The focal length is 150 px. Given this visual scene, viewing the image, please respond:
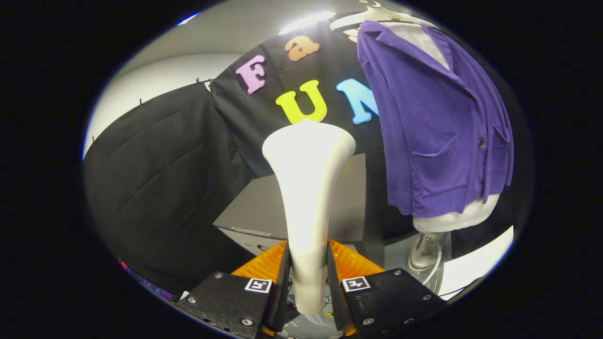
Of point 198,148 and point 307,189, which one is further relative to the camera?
point 198,148

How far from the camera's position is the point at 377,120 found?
0.693m

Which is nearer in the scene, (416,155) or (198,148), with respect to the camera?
(416,155)

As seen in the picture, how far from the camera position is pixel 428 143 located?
24.1cm

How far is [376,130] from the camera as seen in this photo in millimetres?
723

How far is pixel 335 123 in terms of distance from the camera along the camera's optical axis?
794 mm

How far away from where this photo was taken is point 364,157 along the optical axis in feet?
1.361

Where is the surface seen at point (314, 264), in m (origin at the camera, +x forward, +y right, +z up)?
(0.111, 0.007, -0.087)

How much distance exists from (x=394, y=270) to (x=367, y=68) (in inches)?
14.56

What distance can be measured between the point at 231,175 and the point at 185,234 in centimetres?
59.6

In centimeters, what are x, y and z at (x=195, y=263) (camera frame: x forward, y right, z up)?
(67.6, -77.0, -70.0)

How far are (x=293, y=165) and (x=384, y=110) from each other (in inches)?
10.80

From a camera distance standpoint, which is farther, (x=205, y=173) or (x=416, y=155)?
(x=205, y=173)

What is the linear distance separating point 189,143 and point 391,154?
110.0cm

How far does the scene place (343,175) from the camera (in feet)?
1.260

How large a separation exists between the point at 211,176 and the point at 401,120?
1.080 metres

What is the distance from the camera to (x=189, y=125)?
0.778 m

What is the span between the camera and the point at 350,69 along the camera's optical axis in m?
0.599

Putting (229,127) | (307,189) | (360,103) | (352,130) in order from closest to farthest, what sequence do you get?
(307,189), (360,103), (352,130), (229,127)

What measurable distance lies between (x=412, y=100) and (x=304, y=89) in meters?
0.701

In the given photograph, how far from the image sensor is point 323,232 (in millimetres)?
124

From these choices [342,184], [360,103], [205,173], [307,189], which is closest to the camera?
[307,189]

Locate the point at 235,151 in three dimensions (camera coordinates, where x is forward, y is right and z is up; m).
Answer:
(1.044, -0.526, 0.208)
